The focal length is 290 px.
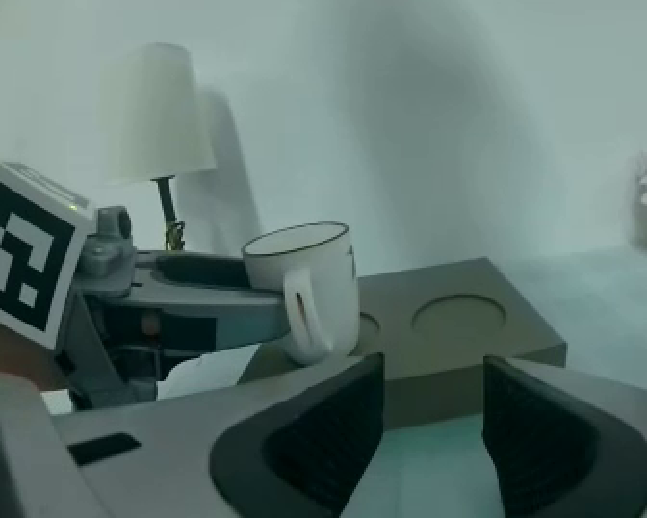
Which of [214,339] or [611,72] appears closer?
[214,339]

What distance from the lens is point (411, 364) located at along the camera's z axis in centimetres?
19.0

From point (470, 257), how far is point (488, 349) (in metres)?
0.254

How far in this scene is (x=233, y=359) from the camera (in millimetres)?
350

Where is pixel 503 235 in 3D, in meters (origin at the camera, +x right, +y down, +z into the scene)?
(0.260, -0.030, 0.370)

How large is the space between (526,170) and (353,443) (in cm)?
40.3

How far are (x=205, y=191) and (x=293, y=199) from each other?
161 millimetres

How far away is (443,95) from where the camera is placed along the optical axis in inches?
13.07

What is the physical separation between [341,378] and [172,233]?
410mm

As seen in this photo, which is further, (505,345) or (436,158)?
(436,158)

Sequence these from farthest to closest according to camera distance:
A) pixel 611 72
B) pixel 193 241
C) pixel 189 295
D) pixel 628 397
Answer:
1. pixel 193 241
2. pixel 611 72
3. pixel 189 295
4. pixel 628 397

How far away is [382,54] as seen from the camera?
1.115 ft

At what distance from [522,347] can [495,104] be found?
0.328 m

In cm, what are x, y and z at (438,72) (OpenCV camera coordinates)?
(13.9, -25.4, 32.4)

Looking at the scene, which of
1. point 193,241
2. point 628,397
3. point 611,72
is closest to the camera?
point 628,397

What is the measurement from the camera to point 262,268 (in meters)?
0.192

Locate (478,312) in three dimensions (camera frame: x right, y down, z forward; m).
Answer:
(0.126, 0.049, 0.221)

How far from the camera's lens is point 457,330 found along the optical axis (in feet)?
0.685

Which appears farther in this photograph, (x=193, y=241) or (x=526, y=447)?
(x=193, y=241)

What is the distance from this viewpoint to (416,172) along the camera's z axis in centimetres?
38.1

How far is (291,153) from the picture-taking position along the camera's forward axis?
16.90 inches

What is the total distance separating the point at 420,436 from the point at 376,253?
0.945 feet

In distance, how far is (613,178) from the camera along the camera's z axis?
0.280 m
